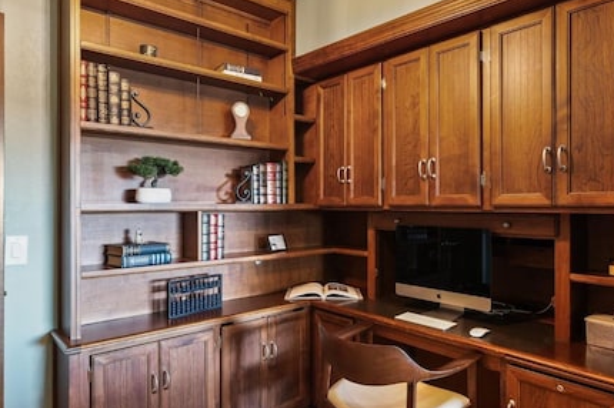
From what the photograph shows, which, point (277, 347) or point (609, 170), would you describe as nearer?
point (609, 170)

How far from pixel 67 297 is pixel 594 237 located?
8.39 ft

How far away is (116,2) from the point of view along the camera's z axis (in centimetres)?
236

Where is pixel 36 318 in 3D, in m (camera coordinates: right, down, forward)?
(-1.33, 0.57, 2.22)

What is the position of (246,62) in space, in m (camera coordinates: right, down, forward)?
(-0.41, -0.97, 3.08)

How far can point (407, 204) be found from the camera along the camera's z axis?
251cm

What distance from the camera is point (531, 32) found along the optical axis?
1974mm

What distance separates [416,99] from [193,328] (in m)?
1.75

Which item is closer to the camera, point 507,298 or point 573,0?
point 573,0

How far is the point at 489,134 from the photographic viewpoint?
6.98 feet

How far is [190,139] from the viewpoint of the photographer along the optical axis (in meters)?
2.54

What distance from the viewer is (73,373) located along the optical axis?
2.01 meters

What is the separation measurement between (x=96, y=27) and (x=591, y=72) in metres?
2.43

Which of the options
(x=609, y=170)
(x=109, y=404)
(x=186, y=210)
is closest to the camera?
(x=609, y=170)

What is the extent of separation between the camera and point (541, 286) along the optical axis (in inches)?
91.9

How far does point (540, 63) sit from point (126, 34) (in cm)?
217

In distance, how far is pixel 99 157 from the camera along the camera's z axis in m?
2.47

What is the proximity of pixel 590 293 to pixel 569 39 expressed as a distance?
120 cm

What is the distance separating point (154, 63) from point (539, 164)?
1999 mm

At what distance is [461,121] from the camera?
7.36 ft

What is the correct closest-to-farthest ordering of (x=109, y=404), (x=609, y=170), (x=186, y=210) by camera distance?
1. (x=609, y=170)
2. (x=109, y=404)
3. (x=186, y=210)

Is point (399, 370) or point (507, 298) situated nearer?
point (399, 370)

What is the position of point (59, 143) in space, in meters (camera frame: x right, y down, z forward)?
(-1.24, -0.30, 2.30)
